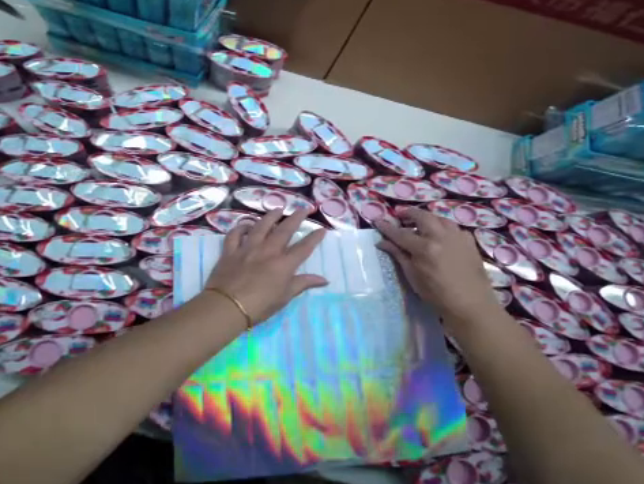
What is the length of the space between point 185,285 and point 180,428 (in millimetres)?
148

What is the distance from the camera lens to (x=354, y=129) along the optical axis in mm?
586

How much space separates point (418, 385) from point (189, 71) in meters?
0.505

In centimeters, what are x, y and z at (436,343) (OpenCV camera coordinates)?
(10.5, 12.1, 48.3)

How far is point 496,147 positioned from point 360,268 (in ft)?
1.129

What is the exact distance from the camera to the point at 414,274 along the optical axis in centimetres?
44.3

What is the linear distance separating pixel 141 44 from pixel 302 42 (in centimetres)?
20.3

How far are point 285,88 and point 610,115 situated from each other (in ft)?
1.230

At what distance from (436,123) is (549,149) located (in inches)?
5.78

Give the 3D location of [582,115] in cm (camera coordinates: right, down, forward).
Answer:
(30.0, -19.6, 51.1)

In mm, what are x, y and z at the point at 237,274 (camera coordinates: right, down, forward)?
(-77, 36, 399)

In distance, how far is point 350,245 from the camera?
1.562ft

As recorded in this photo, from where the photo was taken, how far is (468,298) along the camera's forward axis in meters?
0.405

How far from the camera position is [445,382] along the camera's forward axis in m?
0.479

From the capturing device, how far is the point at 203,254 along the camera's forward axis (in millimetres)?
436

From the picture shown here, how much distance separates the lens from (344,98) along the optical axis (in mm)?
581

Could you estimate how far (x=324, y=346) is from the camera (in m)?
0.456

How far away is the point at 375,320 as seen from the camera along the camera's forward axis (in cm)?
47.0
